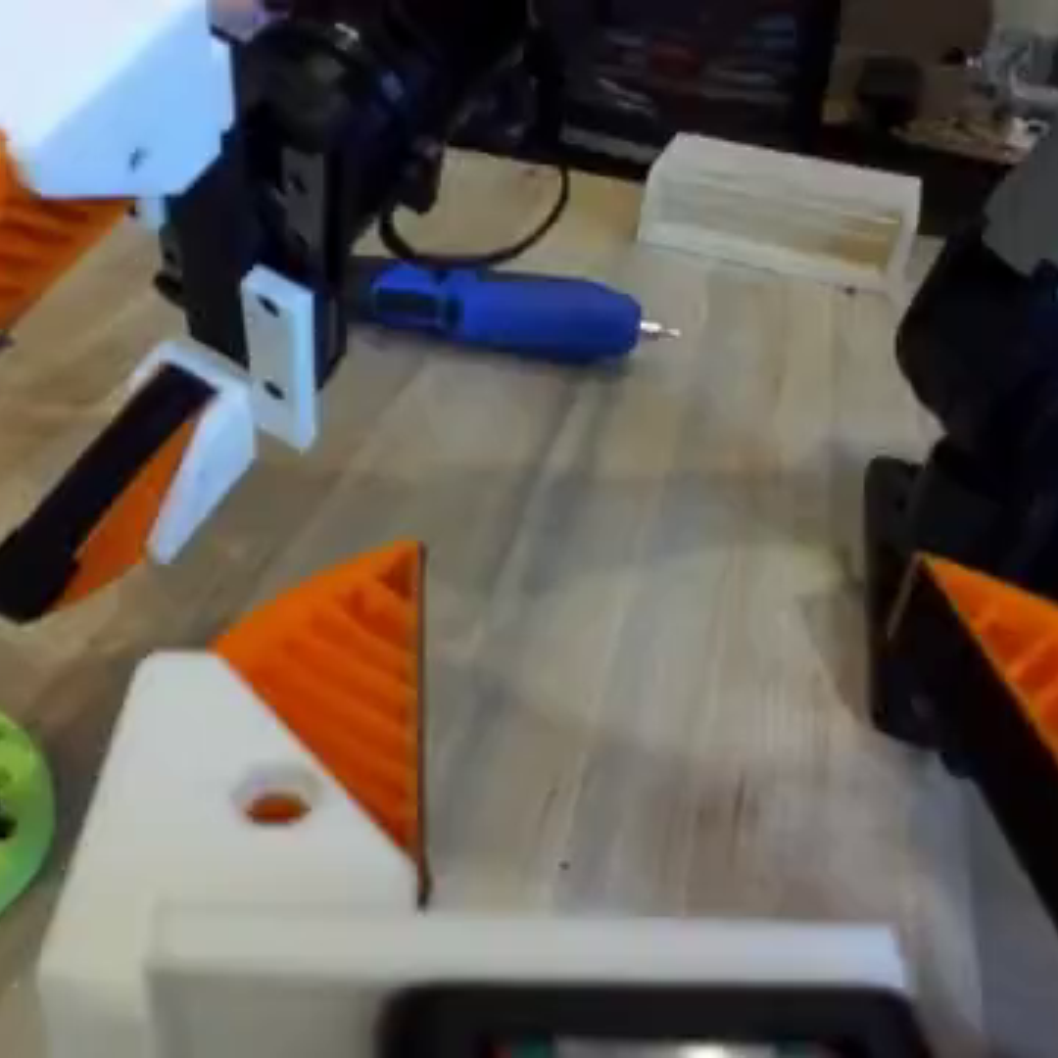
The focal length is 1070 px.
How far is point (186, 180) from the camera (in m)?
0.247
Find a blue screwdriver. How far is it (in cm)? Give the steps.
Pixel: (504, 304)
Opposite edges: (504, 350), (512, 274)
Size in pixels = sqrt((512 - 504)^2 + (350 - 274)^2) = 76 px
True size ≈ 4.2 cm
Distance from the camera = focal length * true size / size in pixels = 1070 * 4.2 / 76 = 59.1 cm
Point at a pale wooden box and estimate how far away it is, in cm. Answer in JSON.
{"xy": [789, 204], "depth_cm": 75.7}
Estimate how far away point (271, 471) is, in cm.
50.8
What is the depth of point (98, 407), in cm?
54.1
